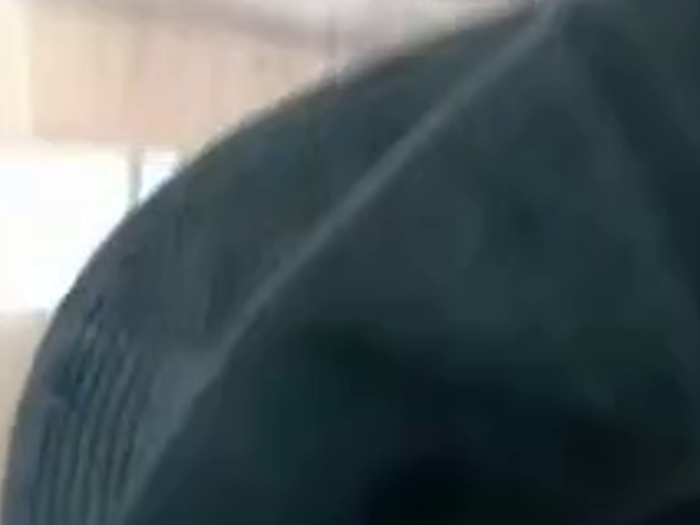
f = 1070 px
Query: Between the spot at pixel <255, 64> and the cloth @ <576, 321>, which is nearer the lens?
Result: The cloth @ <576, 321> is nearer.
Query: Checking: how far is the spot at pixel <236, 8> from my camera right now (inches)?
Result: Approximately 8.8 in.
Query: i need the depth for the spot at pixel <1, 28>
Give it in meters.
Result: The depth is 0.211 m.
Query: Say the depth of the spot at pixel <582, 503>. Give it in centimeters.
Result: 9.2 cm.
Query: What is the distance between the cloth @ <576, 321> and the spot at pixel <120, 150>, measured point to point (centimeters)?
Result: approx 14.3 cm
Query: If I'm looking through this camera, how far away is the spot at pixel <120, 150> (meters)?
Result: Roughly 0.215 m.
